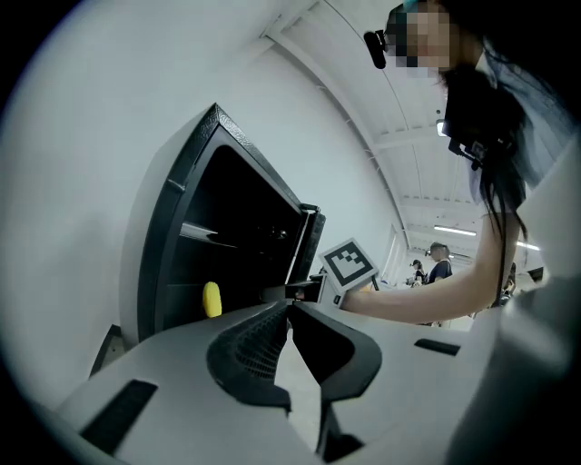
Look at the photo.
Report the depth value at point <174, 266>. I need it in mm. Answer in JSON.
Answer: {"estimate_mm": 371}
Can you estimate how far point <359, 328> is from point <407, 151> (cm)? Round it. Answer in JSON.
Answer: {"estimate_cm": 272}
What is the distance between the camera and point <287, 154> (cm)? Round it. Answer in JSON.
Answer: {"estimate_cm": 104}
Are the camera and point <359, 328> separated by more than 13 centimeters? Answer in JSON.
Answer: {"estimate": false}
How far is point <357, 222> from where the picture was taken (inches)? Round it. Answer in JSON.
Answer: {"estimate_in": 74}
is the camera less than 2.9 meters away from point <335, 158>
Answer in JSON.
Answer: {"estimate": true}
